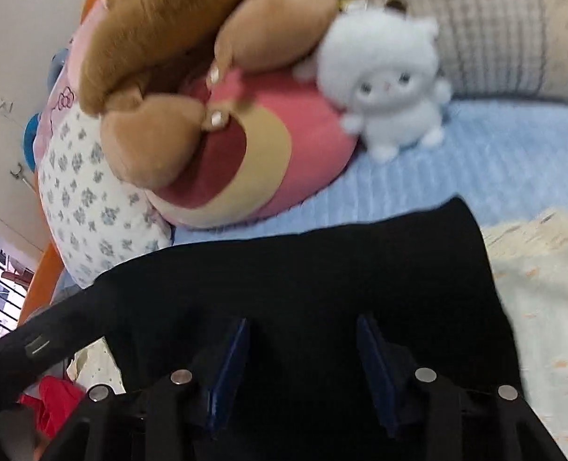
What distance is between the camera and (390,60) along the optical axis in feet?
0.715

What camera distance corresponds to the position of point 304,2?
0.210 meters

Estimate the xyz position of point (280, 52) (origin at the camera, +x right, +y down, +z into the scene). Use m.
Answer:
(-0.006, -0.171, 0.241)

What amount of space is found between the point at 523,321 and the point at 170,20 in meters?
0.383

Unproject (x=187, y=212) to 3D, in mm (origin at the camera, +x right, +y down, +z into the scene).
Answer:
(-123, -24, 355)

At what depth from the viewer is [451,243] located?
5.69 inches

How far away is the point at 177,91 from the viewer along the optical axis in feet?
0.994

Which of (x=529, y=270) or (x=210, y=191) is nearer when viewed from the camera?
(x=529, y=270)

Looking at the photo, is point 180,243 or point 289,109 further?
point 180,243

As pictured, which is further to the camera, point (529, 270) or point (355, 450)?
point (529, 270)

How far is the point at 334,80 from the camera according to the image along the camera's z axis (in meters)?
0.248

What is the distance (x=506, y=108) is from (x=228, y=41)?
0.306 meters

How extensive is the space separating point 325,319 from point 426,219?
0.085 metres

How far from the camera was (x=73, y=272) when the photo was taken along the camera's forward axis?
1.781ft

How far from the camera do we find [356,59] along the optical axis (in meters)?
0.225

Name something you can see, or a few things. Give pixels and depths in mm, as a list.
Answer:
- brown plush bear (192, 15): 221 mm
- floral pillow (84, 198): 443 mm
- checked pillow (505, 44): 174 mm
- pink round cushion (257, 161): 295 mm
- white plush cat (389, 86): 237 mm

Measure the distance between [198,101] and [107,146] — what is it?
12.2cm

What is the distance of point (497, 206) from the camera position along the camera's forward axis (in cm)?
19.7
